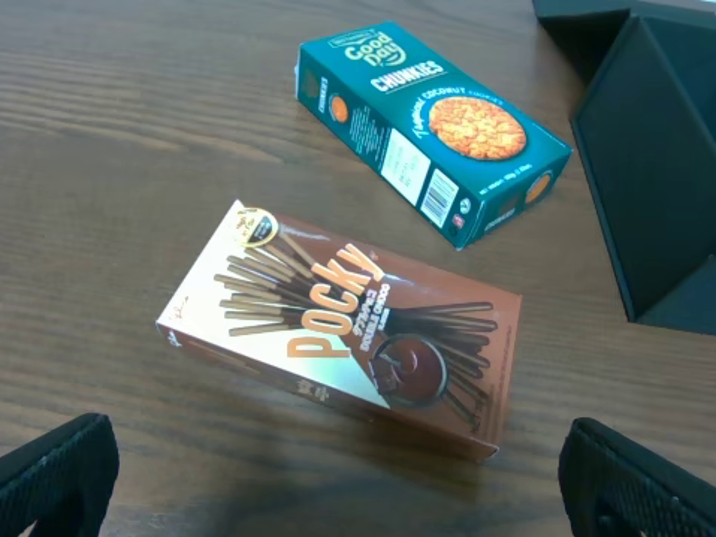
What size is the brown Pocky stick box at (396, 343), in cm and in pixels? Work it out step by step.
Physical size ≈ 14.4 cm
Opposite edges: (189, 273), (509, 381)
Apparent size = √((509 - 189)² + (381 - 273)²) = 338 px
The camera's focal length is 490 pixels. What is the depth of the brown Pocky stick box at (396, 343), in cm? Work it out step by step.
Depth = focal length × physical size / apparent size = 490 × 14.4 / 338 = 20.9 cm
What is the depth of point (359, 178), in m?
0.30
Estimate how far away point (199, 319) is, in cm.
20.3
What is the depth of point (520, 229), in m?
0.29
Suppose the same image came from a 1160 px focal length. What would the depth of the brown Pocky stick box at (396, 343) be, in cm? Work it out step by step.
Depth = focal length × physical size / apparent size = 1160 × 14.4 / 338 = 49.4 cm
